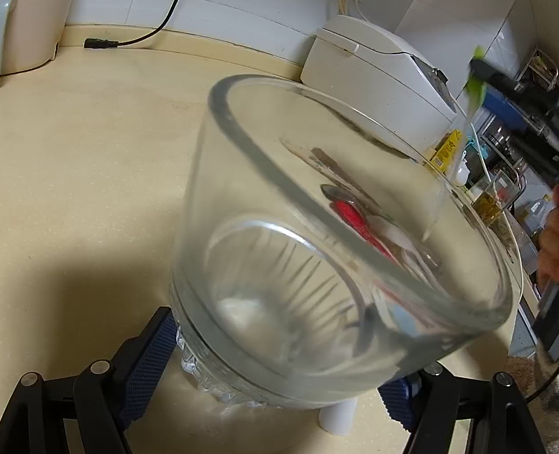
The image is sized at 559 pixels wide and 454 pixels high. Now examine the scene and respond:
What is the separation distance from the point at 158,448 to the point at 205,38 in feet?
1.99

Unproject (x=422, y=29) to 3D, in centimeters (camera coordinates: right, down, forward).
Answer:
(40.5, -55.3, 53.7)

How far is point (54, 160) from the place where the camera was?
0.492 feet

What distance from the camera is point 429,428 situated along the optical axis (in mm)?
46

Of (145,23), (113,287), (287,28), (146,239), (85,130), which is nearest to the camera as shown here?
(113,287)

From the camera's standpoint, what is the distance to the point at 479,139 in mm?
708

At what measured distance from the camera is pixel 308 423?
107 mm

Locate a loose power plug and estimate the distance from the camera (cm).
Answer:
(100, 43), 32.3 cm

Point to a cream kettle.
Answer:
[24, 14]

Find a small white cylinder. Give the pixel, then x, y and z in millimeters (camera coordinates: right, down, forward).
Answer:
[336, 419], at (31, 98, 113)

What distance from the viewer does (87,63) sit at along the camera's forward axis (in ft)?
0.91

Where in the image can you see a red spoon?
[356,223]

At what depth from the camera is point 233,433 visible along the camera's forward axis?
9.2cm

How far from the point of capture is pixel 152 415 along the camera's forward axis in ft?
0.27

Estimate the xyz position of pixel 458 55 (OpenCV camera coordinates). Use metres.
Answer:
(0.457, -0.438, 0.477)

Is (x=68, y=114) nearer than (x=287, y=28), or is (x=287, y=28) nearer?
(x=68, y=114)

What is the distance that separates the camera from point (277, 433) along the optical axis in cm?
9.9

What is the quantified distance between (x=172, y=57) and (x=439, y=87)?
0.49m

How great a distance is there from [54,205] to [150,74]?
286 mm

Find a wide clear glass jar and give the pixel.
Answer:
(318, 227)

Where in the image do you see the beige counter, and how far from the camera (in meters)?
[51,205], 0.126 meters

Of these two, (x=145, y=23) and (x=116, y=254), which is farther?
(x=145, y=23)

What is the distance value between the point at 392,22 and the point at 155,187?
2.678 feet
